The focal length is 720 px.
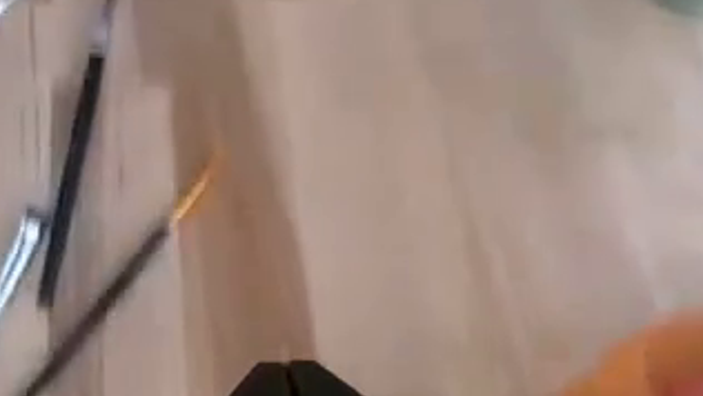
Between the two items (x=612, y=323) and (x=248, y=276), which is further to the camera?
(x=612, y=323)

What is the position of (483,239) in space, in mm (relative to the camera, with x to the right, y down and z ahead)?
(47, 16, 276)

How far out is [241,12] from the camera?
29.3cm

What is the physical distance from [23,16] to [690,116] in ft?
0.916

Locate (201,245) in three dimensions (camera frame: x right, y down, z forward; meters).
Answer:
(-0.051, 0.016, 0.240)

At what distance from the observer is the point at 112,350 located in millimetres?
214

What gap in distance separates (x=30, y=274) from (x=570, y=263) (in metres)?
0.194

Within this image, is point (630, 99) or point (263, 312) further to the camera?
point (630, 99)

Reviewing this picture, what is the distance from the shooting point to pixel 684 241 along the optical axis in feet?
0.999

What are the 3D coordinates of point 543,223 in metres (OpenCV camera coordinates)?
(0.071, 0.011, 0.288)

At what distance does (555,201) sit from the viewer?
0.295 m

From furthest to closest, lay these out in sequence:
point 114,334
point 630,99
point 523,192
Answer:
point 630,99 → point 523,192 → point 114,334

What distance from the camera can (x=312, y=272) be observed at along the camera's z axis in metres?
0.248

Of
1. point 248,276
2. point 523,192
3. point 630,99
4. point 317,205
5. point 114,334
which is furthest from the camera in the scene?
point 630,99

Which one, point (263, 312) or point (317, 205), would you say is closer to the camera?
point (263, 312)

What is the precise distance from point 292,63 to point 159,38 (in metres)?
0.053

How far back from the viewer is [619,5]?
36.0 cm

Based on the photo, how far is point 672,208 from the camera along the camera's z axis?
311 millimetres

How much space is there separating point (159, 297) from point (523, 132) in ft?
0.534

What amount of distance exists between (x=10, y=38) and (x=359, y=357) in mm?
171

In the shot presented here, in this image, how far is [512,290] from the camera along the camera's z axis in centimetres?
27.0

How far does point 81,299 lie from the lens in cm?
21.8

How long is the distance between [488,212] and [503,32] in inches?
3.57
